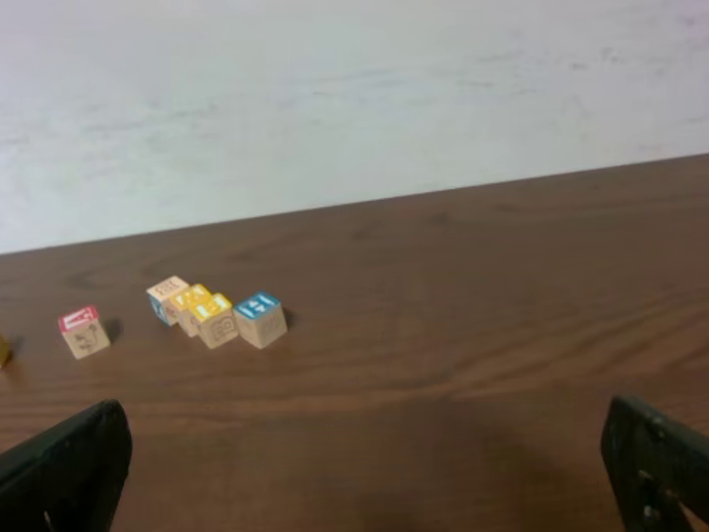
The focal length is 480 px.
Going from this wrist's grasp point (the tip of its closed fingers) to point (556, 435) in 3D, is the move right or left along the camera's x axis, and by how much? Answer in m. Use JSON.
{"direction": "right", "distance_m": 0.120}

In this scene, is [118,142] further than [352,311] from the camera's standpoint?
Yes

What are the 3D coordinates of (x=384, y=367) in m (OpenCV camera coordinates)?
(0.022, 0.075, 0.353)

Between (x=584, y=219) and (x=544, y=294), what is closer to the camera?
(x=544, y=294)

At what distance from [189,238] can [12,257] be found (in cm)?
24.5

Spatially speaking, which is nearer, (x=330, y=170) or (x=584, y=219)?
(x=584, y=219)

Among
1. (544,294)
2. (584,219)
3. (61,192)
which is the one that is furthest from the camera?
(61,192)

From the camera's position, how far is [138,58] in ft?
1.731

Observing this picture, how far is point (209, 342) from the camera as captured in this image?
40.0 centimetres

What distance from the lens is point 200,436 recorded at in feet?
1.050

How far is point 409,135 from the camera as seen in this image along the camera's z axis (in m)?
0.578

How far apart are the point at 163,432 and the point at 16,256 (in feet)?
1.471

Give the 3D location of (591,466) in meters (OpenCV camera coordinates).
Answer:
(0.131, 0.111, 0.263)

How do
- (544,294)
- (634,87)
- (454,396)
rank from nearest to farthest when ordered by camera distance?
(454,396) → (544,294) → (634,87)

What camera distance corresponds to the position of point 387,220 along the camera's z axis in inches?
22.25

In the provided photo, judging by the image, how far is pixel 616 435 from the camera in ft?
0.298

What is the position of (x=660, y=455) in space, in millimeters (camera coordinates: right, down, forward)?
(50, 31, 78)

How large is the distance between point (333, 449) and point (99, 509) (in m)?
0.225

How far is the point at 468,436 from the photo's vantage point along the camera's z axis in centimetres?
29.3

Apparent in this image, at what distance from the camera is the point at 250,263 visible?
520 millimetres

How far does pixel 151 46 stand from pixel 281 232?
0.815 feet

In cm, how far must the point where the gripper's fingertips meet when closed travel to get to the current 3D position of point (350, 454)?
21.3

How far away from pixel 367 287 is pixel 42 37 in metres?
0.446

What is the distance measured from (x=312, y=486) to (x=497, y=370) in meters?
0.148

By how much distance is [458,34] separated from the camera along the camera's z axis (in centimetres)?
52.6

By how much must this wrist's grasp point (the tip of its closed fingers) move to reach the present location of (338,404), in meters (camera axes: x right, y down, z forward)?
(-0.011, 0.060, 0.234)

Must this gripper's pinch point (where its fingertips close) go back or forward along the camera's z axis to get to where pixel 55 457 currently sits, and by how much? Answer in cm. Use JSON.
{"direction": "back", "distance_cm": 2.1}
